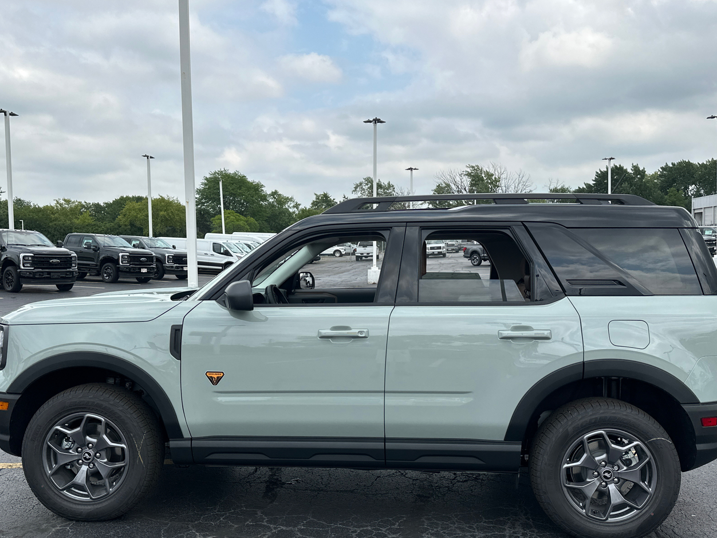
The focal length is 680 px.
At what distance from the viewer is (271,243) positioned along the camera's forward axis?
12.7ft

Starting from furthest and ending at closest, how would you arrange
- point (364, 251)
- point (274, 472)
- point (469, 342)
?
point (364, 251)
point (274, 472)
point (469, 342)

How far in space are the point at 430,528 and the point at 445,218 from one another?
1.74 meters

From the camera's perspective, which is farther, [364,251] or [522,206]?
[364,251]

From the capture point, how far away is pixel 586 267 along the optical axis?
3.70 meters

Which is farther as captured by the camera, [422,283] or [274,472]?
[274,472]

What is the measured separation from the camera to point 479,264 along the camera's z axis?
14.1 ft

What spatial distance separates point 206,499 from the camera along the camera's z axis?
4.24m

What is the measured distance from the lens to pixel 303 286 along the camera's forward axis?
4862mm

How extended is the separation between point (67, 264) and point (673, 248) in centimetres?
2063

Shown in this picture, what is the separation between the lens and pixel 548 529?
3835 millimetres

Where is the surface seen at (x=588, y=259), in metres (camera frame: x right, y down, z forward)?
(1.24, -0.05, 3.71)

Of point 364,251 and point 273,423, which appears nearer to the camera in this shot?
point 273,423

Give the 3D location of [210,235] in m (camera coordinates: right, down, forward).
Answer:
(-8.00, -1.82, 36.87)

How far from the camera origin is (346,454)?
3671 mm

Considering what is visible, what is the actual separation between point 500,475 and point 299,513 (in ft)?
5.08

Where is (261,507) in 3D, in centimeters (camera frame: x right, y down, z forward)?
(-59, 145, 413)

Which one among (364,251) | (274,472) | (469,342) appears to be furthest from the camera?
(364,251)

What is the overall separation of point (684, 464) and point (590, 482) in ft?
1.90

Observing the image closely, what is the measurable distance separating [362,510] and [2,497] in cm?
229

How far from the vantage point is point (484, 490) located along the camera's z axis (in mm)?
4460

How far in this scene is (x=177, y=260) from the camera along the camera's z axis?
97.5 ft

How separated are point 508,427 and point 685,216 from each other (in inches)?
58.8
